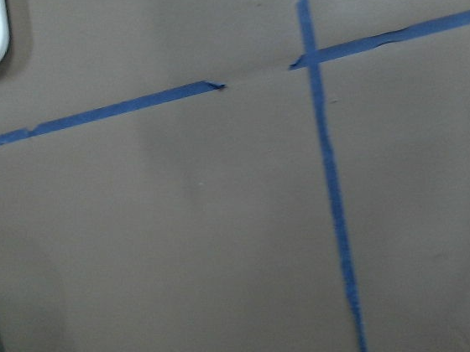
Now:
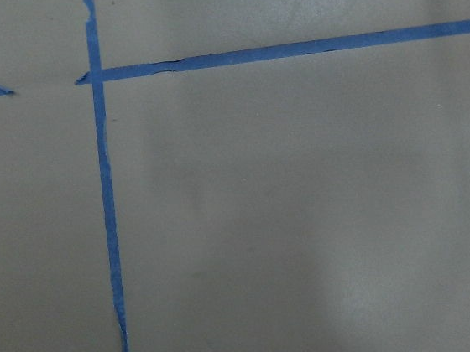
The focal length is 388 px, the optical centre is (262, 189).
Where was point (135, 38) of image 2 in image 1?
[352, 13]
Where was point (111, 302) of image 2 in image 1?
[343, 291]
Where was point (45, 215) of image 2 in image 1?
[266, 207]
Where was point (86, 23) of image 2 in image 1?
[297, 4]
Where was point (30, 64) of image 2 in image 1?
[240, 54]
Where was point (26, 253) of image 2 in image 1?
[248, 246]
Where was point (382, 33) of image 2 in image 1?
out of view
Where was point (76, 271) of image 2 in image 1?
[303, 261]
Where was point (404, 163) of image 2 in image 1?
out of view
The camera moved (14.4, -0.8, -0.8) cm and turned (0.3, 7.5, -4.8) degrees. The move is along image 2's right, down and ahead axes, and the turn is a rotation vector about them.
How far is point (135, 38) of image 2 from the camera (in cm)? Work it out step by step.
Same point in image 1: (352, 13)
Lens distortion: small
With the camera's turn undone = (352, 13) rotated by (-0.3, -7.5, 4.8) degrees = (314, 25)
Shift in x = 314 - 135 = 179 px
Pixels from centre = 314 - 262 = 52 px
Depth = (focal length * move right - pixels from centre * move ahead) / shift = (388 * 14.4 - 52 * (-0.8)) / 179 = (5587.2 - (-41.6)) / 179 = 5628.8 / 179 = 31.4 cm
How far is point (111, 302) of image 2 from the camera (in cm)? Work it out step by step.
Same point in image 1: (343, 291)
Lens distortion: small
With the camera's turn undone = (343, 291) rotated by (-0.3, -7.5, 4.8) degrees = (283, 296)
Shift in x = 283 - 111 = 172 px
Pixels from centre = 283 - 262 = 21 px
Depth = (focal length * move right - pixels from centre * move ahead) / shift = (388 * 14.4 - 21 * (-0.8)) / 172 = (5587.2 - (-16.8)) / 172 = 5604 / 172 = 32.6 cm
